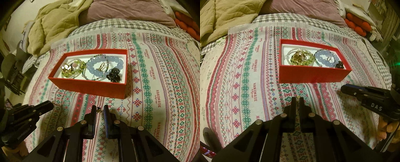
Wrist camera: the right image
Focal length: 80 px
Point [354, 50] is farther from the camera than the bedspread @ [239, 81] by 8.8 inches.
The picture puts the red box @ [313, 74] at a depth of 6.4 inches.
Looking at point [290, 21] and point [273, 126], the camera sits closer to point [273, 126].
